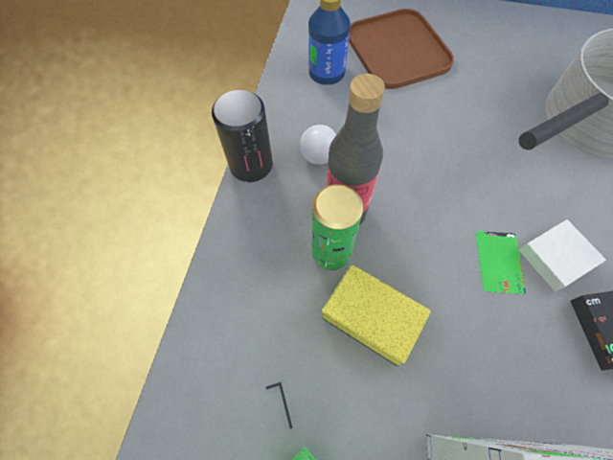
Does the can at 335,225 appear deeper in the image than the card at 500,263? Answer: no
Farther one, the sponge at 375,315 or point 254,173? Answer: point 254,173
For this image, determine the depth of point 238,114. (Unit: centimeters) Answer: 46.4 centimeters
